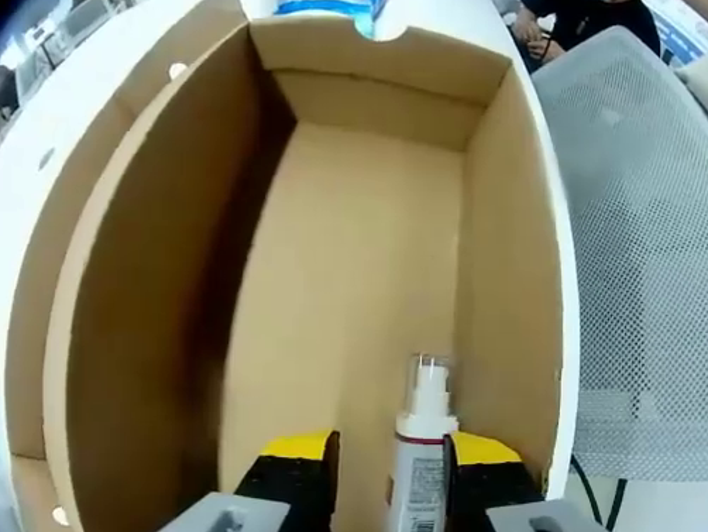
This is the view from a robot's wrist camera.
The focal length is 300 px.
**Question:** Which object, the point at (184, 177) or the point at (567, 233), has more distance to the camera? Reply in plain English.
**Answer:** The more distant is the point at (184, 177).

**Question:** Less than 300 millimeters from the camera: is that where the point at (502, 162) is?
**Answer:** Yes

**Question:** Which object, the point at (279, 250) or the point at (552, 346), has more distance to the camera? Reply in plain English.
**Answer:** The point at (279, 250), by depth.

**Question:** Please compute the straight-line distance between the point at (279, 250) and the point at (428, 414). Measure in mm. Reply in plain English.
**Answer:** Straight line: 117 millimeters.

